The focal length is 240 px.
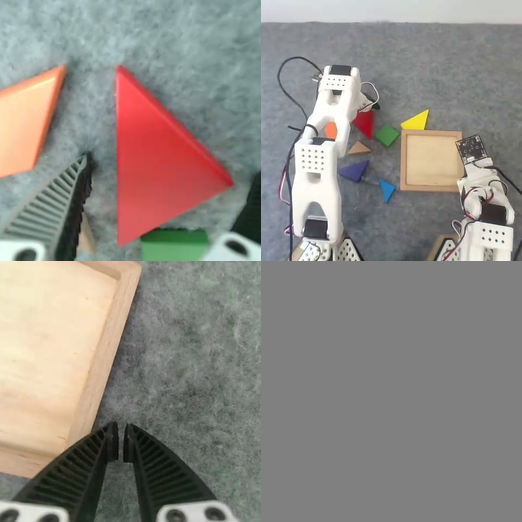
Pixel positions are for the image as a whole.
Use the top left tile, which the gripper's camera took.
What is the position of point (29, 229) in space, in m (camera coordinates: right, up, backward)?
(-0.033, -0.032, -0.079)

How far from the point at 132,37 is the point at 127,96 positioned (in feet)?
0.06

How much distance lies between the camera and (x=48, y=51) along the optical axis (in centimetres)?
8.4

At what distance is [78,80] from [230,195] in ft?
0.29

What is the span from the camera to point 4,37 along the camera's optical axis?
0.268ft

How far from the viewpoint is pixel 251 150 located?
10.4cm

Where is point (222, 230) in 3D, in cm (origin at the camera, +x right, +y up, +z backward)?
(4.8, -5.3, -13.4)

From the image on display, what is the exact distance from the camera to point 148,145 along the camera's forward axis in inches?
3.67

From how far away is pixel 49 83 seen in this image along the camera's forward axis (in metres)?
0.08

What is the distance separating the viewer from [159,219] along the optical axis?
0.383 feet

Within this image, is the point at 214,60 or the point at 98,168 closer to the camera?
the point at 214,60

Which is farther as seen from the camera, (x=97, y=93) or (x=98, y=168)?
(x=98, y=168)

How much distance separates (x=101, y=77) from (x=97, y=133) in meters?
0.03

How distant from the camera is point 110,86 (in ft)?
0.30

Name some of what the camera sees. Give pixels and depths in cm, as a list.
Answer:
- red triangle [152,158]: 9.6 cm

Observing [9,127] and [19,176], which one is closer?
[9,127]

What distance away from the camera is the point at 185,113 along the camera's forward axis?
96 millimetres

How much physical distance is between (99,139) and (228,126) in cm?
5.2
